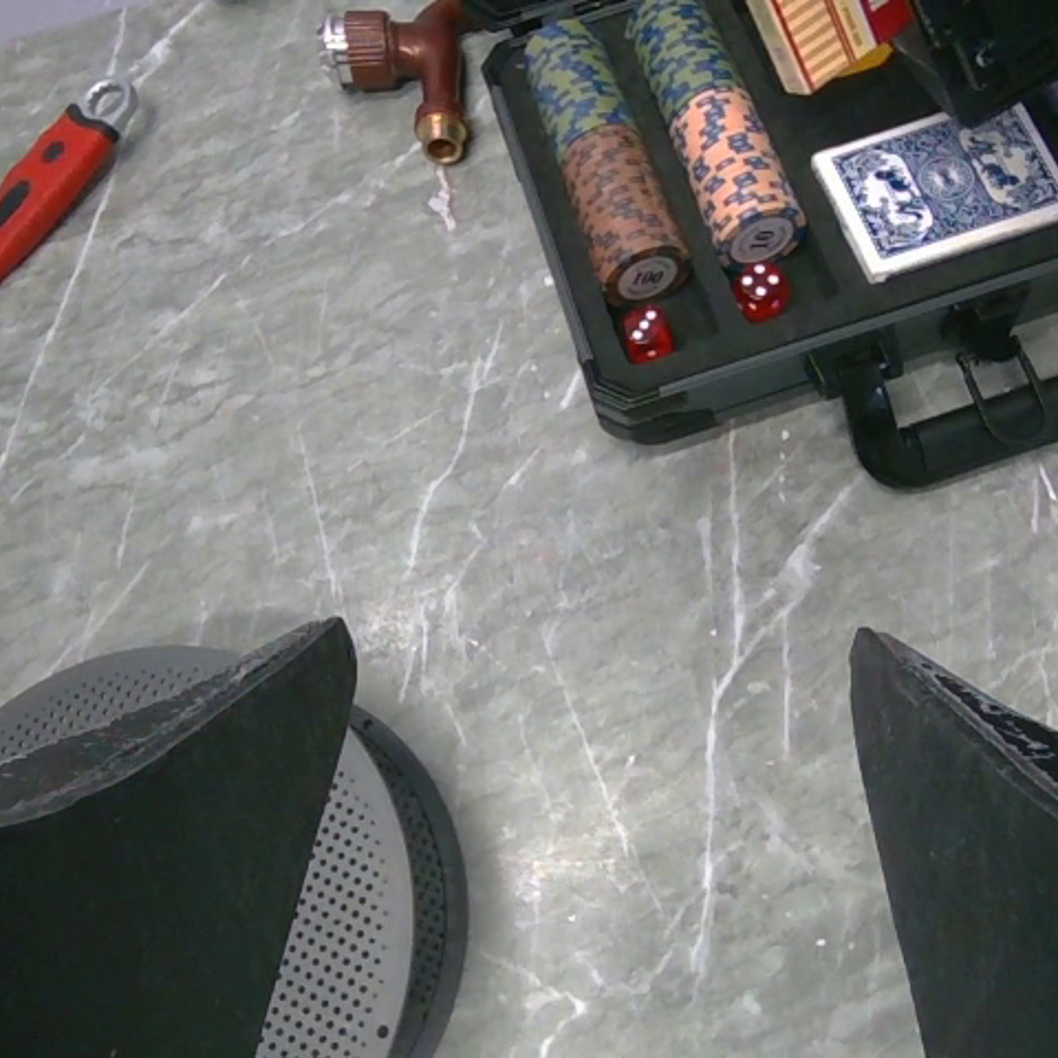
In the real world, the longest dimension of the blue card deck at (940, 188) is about 9cm.
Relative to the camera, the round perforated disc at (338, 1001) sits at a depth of 30cm.
